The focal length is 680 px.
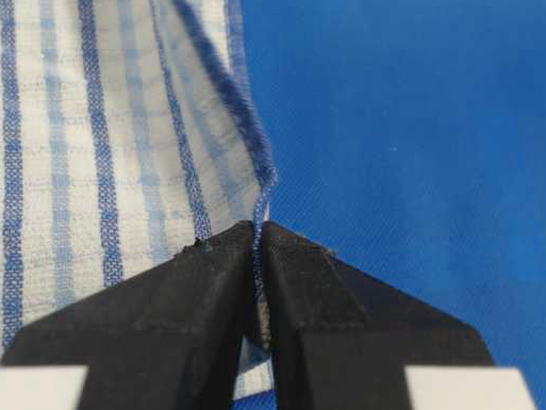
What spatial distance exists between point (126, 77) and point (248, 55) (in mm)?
47

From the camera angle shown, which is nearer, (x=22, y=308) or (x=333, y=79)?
(x=22, y=308)

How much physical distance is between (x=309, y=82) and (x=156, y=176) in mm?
70

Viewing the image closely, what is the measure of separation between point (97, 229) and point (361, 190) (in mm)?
92

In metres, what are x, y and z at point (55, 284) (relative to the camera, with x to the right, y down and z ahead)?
(-0.063, 0.023, 0.196)

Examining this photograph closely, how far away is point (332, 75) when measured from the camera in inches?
9.96

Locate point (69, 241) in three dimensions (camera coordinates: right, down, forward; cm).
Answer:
(-6.1, 1.1, 20.0)

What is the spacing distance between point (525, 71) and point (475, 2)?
3.6cm

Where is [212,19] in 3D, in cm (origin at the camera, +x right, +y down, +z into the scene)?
(-2.2, -6.7, 24.4)

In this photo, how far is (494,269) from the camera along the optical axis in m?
0.236

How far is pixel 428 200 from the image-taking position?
0.791ft

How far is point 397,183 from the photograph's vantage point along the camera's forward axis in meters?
0.242

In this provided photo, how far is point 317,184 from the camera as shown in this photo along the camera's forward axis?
0.235 metres

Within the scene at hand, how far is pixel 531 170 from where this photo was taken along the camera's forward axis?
25.5 centimetres

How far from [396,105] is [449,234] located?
0.171 feet

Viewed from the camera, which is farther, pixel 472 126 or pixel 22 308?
pixel 472 126

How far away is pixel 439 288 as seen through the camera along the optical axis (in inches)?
9.01

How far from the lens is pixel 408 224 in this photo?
0.774 feet

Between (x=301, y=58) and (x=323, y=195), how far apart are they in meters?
0.055

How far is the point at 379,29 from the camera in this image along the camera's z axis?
26.5 centimetres
